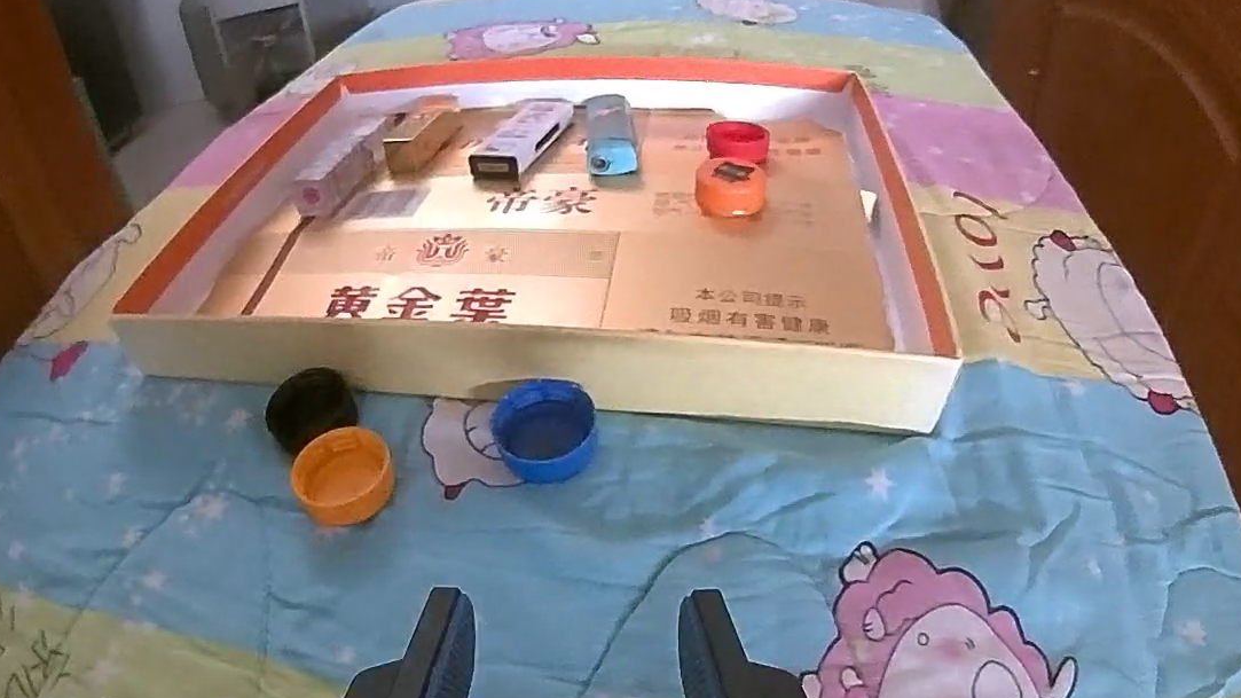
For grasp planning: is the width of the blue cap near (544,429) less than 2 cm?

No.

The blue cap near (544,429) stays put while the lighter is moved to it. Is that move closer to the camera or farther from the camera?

Closer.

